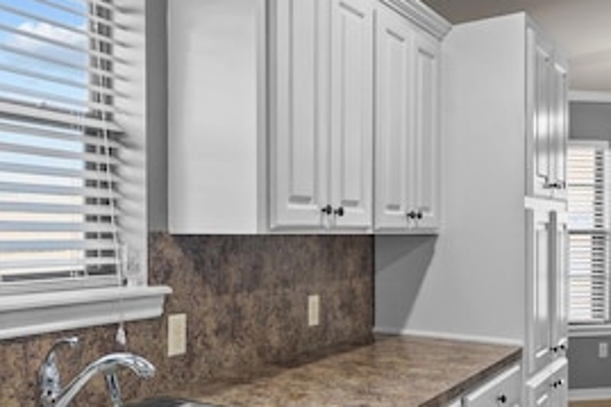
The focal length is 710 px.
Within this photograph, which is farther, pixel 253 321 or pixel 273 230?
pixel 253 321

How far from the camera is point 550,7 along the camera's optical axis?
3.81 meters

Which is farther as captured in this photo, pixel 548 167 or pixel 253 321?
pixel 548 167

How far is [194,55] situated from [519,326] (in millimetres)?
1680

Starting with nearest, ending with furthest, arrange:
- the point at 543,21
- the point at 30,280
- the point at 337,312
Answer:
the point at 30,280
the point at 337,312
the point at 543,21

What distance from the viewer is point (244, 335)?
7.77ft

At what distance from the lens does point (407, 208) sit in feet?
8.90

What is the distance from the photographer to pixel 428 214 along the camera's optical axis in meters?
2.87

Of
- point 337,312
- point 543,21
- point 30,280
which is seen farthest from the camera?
point 543,21

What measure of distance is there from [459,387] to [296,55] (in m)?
1.13

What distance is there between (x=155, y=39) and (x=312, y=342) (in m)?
1.32

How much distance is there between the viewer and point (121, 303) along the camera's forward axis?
1871 mm

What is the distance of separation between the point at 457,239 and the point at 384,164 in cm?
62

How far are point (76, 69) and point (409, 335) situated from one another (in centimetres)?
185

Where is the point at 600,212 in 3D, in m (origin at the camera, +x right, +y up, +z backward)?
(2.43, -0.08, -5.99)

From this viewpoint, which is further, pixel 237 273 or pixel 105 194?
pixel 237 273

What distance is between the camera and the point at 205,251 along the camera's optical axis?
7.30 feet

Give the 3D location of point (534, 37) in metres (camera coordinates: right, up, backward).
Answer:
(0.93, 0.67, -2.96)

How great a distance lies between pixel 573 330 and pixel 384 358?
153 inches

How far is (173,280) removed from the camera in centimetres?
209

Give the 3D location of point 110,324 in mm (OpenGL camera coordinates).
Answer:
(-527, -325, -1860)

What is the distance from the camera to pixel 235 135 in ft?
6.41

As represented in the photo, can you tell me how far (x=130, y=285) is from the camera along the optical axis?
1973mm
